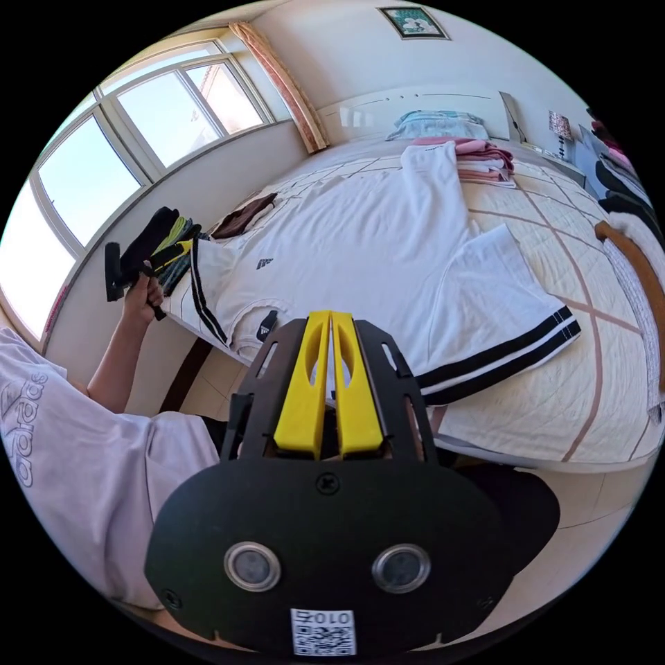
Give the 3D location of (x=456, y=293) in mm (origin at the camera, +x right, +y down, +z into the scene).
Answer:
(173, -66, 235)

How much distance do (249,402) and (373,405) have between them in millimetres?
49

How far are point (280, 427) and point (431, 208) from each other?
1.671 ft

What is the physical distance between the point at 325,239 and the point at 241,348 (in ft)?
1.099

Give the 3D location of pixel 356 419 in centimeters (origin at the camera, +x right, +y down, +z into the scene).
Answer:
(0.8, 2.8, 6.6)

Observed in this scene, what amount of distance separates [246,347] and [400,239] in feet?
1.331

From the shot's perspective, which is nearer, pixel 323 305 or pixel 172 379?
pixel 323 305

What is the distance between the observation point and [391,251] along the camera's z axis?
1.056ft

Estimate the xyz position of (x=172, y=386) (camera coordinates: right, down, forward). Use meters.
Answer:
(-1.523, 0.436, 1.438)

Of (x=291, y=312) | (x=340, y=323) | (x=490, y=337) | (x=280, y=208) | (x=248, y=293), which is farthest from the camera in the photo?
(x=280, y=208)

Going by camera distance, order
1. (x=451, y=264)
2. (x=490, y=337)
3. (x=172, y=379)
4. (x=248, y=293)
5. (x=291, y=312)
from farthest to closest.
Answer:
(x=172, y=379) → (x=248, y=293) → (x=291, y=312) → (x=451, y=264) → (x=490, y=337)

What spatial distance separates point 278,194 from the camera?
0.948 m

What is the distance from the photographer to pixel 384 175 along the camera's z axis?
570 millimetres

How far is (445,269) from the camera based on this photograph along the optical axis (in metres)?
0.259

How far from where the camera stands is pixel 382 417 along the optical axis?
0.219 feet

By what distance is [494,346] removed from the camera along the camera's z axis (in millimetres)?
185

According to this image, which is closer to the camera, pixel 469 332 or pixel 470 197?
pixel 469 332

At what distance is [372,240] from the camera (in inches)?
14.02

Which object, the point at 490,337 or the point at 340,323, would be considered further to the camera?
the point at 490,337

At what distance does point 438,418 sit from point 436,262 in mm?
237

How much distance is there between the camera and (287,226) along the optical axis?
56.1 cm

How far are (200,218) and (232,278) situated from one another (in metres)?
1.368

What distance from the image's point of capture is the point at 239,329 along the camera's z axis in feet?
1.385
